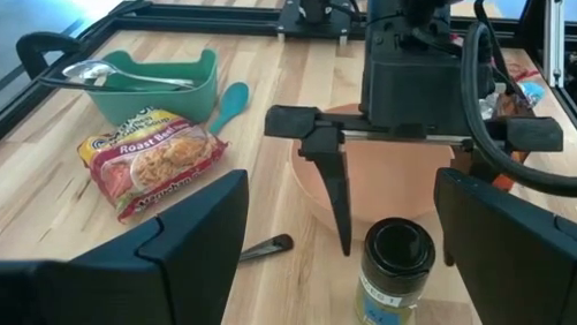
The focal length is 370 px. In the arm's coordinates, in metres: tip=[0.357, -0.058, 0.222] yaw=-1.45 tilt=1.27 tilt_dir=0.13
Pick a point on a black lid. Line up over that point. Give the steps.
Black lid: pixel (397, 246)
Going straight down, the gripper lands: below the image
Offset right in the image ≈ 0.042 m
Offset up in the image ≈ 0.064 m
Image right, in the arm's axes = (cos(yaw), sin(yaw)) = (cos(-1.45), sin(-1.45)) = (0.121, -0.993)
Image up, in the arm's axes = (-sin(yaw), cos(yaw)) = (0.993, 0.121)
Move = offset right * image right + offset up * image up = 0.042 * (0.121, -0.993) + 0.064 * (0.993, 0.121) = (0.069, -0.034) m
New position = tip + move = (0.357, -0.058) + (0.069, -0.034) = (0.426, -0.092) m
Distance to move = sqrt(0.069^2 + (-0.034)^2) = 0.077 m
Already lined up (within 0.02 m)? 0.077 >= 0.02, so no
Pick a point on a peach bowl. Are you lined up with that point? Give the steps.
Peach bowl: pixel (393, 168)
Going straight down, the gripper lands: below the image
Offset right in the image ≈ 0.071 m
Offset up in the image ≈ 0.212 m
Image right, in the arm's axes = (cos(yaw), sin(yaw)) = (cos(-1.45), sin(-1.45)) = (0.121, -0.993)
Image up, in the arm's axes = (-sin(yaw), cos(yaw)) = (0.993, 0.121)
Move = offset right * image right + offset up * image up = 0.071 * (0.121, -0.993) + 0.212 * (0.993, 0.121) = (0.219, -0.045) m
New position = tip + move = (0.357, -0.058) + (0.219, -0.045) = (0.576, -0.103) m
Distance to move = sqrt(0.219^2 + (-0.045)^2) = 0.224 m
Lined up (within 0.02 m)? 0.224 >= 0.02, so no
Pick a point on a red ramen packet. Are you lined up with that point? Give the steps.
Red ramen packet: pixel (144, 159)
Going straight down, the gripper lands: below the image
Offset right in the image ≈ -0.181 m
Offset up in the image ≈ 0.195 m
Image right, in the arm's axes = (cos(yaw), sin(yaw)) = (cos(-1.45), sin(-1.45)) = (0.121, -0.993)
Image up, in the arm's axes = (-sin(yaw), cos(yaw)) = (0.993, 0.121)
Move = offset right * image right + offset up * image up = -0.181 * (0.121, -0.993) + 0.195 * (0.993, 0.121) = (0.172, 0.203) m
New position = tip + move = (0.357, -0.058) + (0.172, 0.203) = (0.529, 0.145) m
Distance to move = sqrt(0.172^2 + 0.203^2) = 0.266 m
Lined up (within 0.02 m)? 0.266 >= 0.02, so no
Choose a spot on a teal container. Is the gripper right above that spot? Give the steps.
Teal container: pixel (188, 101)
Going straight down, the gripper lands: below the image
Offset right in the image ≈ -0.166 m
Offset up in the image ≈ 0.296 m
Image right, in the arm's axes = (cos(yaw), sin(yaw)) = (cos(-1.45), sin(-1.45)) = (0.121, -0.993)
Image up, in the arm's axes = (-sin(yaw), cos(yaw)) = (0.993, 0.121)
Move = offset right * image right + offset up * image up = -0.166 * (0.121, -0.993) + 0.296 * (0.993, 0.121) = (0.274, 0.201) m
New position = tip + move = (0.357, -0.058) + (0.274, 0.201) = (0.631, 0.143) m
Distance to move = sqrt(0.274^2 + 0.201^2) = 0.340 m
Lined up (within 0.02 m)? 0.340 >= 0.02, so no
